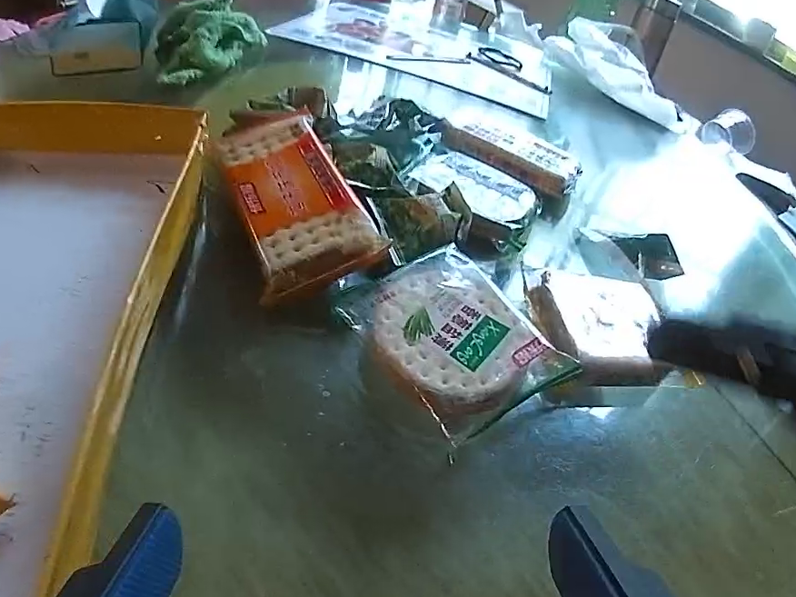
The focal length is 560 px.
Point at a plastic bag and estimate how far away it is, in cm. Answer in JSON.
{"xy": [444, 337], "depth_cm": 24.7}
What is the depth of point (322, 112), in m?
0.356
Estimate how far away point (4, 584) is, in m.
0.154
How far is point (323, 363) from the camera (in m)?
0.290
